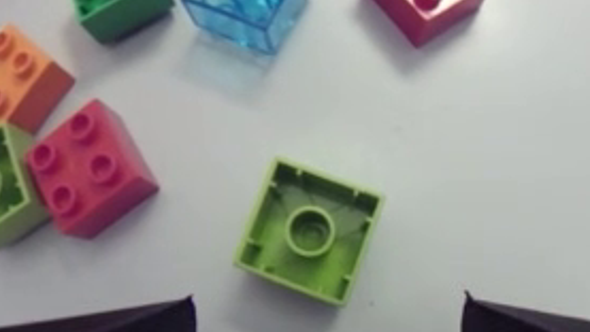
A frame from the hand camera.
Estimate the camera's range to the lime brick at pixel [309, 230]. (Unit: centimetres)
Approx. 13.1 cm.
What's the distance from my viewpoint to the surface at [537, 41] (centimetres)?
Approx. 15.5 cm.
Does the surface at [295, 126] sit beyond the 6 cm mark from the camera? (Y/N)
Y.
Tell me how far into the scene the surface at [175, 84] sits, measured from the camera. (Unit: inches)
Approx. 6.4 in.
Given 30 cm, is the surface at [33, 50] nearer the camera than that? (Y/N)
Y.
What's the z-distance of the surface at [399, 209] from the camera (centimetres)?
Approx. 14.7 cm.
